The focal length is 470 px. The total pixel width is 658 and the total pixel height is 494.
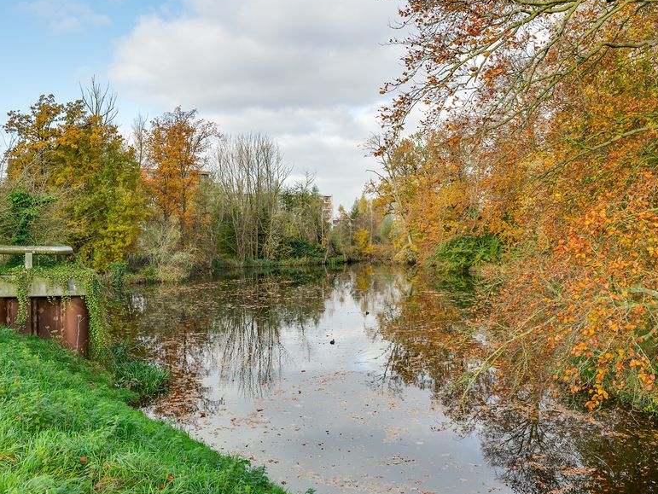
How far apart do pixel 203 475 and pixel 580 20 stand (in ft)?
27.8

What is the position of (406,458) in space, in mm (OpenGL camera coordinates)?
(1246, -3363, -7407)

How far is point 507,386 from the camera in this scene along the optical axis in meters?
10.5

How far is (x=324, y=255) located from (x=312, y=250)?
1307 millimetres

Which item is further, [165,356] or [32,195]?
[165,356]

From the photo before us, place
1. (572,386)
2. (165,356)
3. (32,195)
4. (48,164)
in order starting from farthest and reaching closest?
(48,164) > (165,356) > (32,195) > (572,386)

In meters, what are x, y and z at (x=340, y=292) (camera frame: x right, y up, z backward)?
(0.72, -2.69, -28.00)

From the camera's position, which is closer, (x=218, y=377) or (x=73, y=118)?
(x=218, y=377)

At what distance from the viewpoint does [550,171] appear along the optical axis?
776 cm

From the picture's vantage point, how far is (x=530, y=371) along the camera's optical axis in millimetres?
10002

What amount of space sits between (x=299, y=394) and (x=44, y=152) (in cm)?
1802

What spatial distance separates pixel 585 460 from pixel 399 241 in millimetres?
36022

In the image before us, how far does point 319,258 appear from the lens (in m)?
47.1

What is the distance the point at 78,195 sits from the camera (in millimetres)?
20517

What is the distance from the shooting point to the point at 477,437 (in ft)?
26.5

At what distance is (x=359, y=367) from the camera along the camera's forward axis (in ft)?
41.4

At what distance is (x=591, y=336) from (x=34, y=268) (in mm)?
9920

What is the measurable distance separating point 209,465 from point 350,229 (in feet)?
154

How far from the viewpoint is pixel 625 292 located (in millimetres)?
5020

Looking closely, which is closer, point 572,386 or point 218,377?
point 572,386

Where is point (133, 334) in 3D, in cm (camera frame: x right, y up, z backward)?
(-640, -288, -1616)

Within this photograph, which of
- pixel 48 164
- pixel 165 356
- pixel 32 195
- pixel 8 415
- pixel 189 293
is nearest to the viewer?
pixel 8 415

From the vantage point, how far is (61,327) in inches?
387
